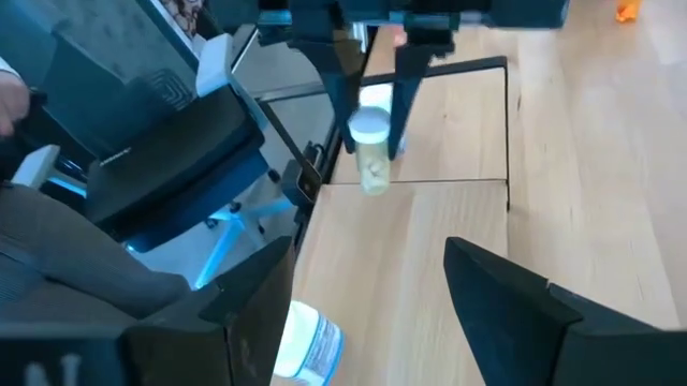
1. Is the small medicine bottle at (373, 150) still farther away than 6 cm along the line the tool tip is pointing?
yes
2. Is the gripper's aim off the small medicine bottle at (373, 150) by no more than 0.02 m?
yes
